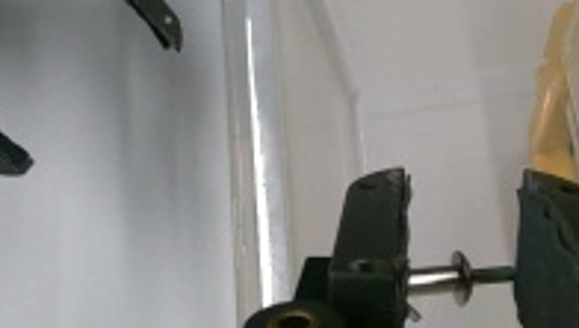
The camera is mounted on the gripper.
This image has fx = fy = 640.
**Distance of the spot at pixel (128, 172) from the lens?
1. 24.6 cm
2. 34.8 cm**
2

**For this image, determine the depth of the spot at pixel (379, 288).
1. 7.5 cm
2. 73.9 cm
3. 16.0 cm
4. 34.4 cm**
1

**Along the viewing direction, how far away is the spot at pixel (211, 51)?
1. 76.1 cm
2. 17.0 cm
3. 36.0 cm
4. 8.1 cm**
3

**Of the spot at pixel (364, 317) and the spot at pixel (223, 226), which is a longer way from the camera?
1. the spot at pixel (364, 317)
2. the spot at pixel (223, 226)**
2

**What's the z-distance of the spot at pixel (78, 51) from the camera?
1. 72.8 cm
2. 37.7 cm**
2

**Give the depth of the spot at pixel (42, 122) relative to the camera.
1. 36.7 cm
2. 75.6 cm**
1

